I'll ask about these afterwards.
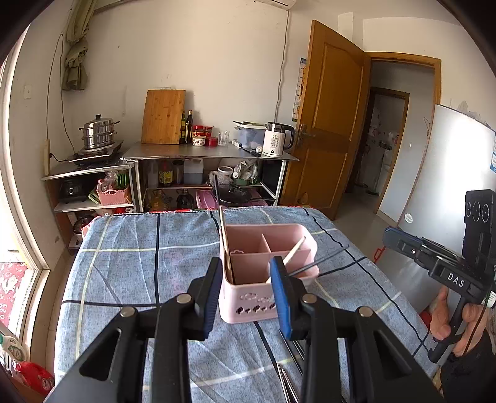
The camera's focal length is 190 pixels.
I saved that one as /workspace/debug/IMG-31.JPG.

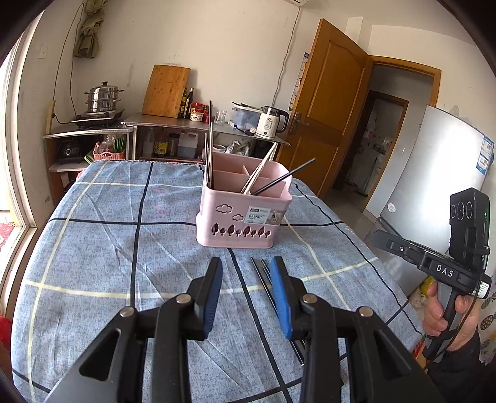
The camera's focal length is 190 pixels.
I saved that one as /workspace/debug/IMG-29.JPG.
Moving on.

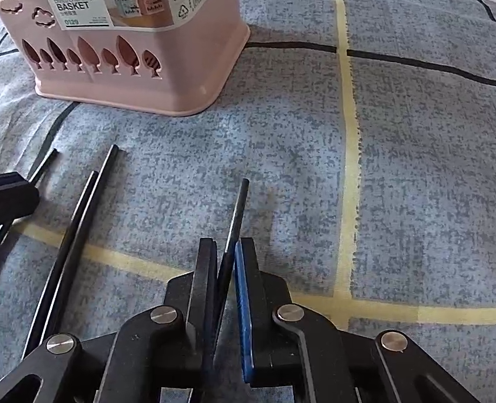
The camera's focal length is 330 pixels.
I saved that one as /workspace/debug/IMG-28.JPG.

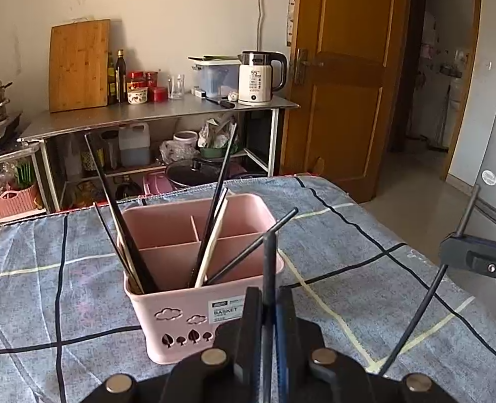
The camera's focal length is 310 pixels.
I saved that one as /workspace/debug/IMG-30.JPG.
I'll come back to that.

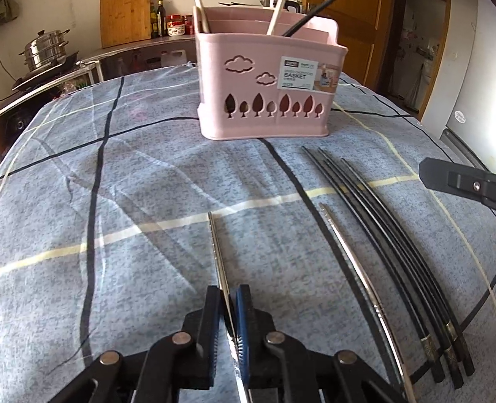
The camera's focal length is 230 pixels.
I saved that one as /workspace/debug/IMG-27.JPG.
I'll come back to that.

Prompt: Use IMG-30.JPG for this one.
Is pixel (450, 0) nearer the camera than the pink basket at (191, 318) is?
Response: No.

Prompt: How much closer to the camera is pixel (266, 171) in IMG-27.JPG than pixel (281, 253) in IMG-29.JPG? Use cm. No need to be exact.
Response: 16

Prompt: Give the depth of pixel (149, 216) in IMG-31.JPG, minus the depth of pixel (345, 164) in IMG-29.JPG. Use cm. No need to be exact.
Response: -251

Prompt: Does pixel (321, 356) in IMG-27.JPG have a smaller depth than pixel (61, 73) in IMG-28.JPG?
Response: Yes.

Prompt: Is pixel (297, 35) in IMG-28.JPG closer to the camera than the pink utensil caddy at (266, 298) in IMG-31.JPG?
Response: Yes.

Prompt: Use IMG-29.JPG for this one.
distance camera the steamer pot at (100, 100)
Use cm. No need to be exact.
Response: 82

